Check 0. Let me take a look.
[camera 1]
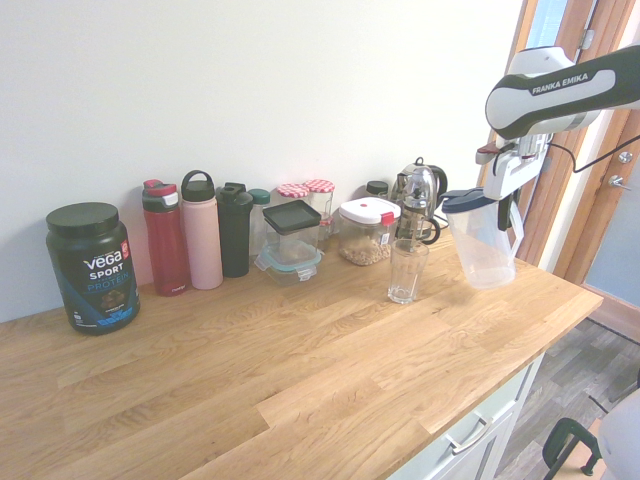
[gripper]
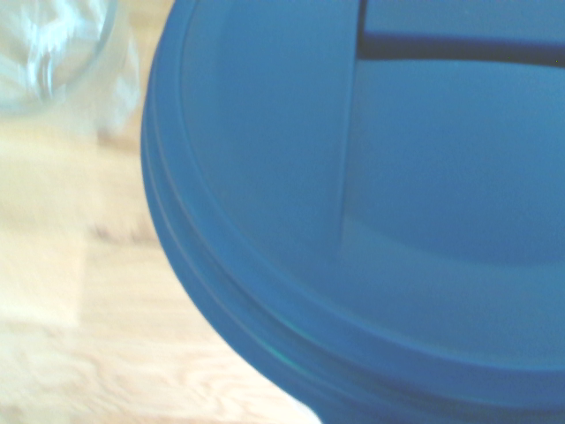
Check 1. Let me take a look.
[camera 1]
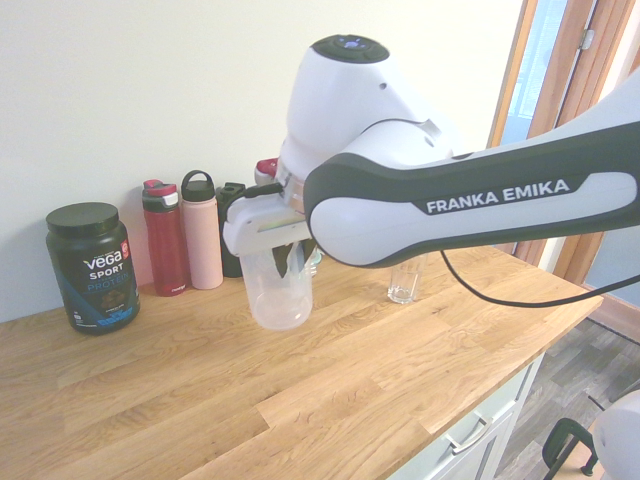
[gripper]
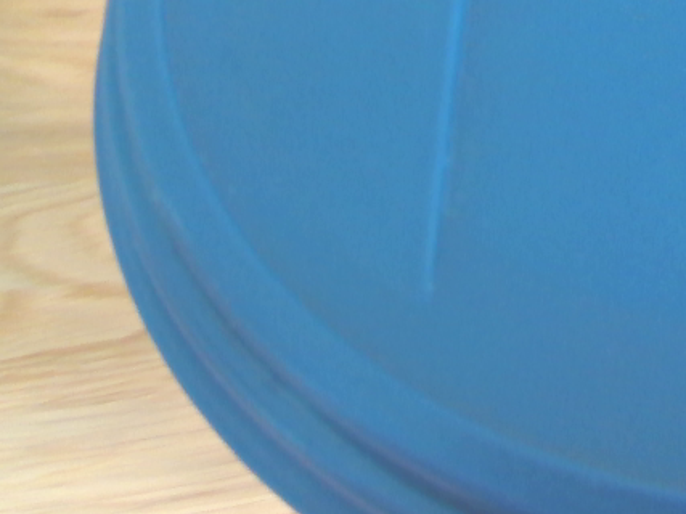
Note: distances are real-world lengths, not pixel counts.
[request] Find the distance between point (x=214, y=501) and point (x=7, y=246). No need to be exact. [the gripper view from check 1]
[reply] 135 millimetres
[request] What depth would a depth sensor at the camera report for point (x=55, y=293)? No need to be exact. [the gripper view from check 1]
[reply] 389 millimetres
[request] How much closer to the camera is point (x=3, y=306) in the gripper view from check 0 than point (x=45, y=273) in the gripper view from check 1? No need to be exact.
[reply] 53 millimetres
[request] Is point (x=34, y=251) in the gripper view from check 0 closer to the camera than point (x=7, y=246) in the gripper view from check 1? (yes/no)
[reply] Yes
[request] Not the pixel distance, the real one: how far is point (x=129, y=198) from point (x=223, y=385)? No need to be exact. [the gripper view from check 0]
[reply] 139 millimetres
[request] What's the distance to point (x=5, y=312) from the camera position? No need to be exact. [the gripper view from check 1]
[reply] 384 millimetres
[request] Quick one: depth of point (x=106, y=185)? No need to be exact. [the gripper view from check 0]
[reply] 345 millimetres
